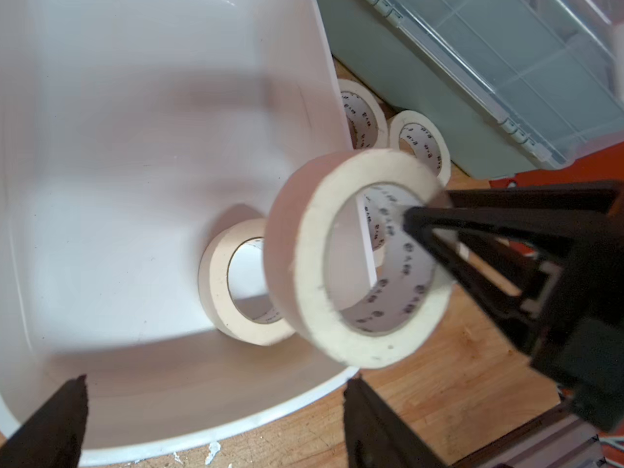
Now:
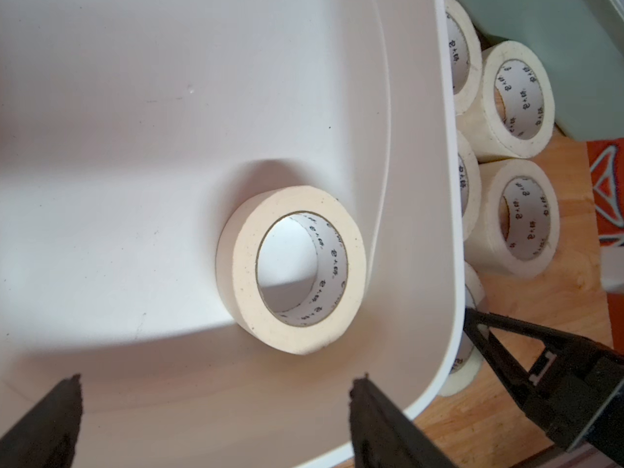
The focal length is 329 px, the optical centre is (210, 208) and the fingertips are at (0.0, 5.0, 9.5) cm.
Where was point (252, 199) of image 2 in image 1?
[221, 233]
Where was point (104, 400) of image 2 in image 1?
[116, 388]
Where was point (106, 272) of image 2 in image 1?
[116, 290]
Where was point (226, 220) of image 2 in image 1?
[204, 250]
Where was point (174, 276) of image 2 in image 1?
[167, 293]
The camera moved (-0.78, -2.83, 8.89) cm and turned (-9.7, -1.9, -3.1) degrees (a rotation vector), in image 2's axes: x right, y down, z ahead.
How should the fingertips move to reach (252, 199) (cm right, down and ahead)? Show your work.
Same point in image 1: (221, 233)
Lens distortion: small, but non-square pixels can throw off triangulation
Depth by eye ≈ 25.7 cm
Right of the camera = (x − centre x) × depth ÷ focal length = (252 − 210) × 25.7 ÷ 329 = 3.3 cm
Down from the camera = (y − centre y) × depth ÷ focal length = (199 − 208) × 25.7 ÷ 329 = -0.7 cm
Offset = (right, down, depth) − fingertips = (3.3, -0.7, 25.7) − (0.0, 5.0, 9.5) = (3.3, -5.7, 16.2) cm
Between the fingers? no
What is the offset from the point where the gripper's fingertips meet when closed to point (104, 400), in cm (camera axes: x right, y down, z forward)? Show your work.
Same point in image 1: (116, 388)
Lens distortion: small
With the camera's turn undone = (116, 388) rotated by (9.7, 1.9, 3.1) degrees = (127, 316)
Shift in y = 316 − 400 = -84 px
Pixels from centre = 316 − 208 = 108 px
Depth = (focal length × move down − pixels from centre × move ahead) ÷ shift = (329 × (-2.83) − 108 × 8.89) ÷ (-84) = (-931.07 − 960.12) ÷ (-84) = -1891.19 ÷ (-84) = 22.5 cm
Right of the camera ≈ -7.2 cm
Down from the camera ≈ 12.4 cm
Offset = (right, down, depth) − fingertips = (-7.2, 12.4, 22.5) − (0.0, 5.0, 9.5) = (-7.2, 7.4, 13.0) cm
Between the fingers? no
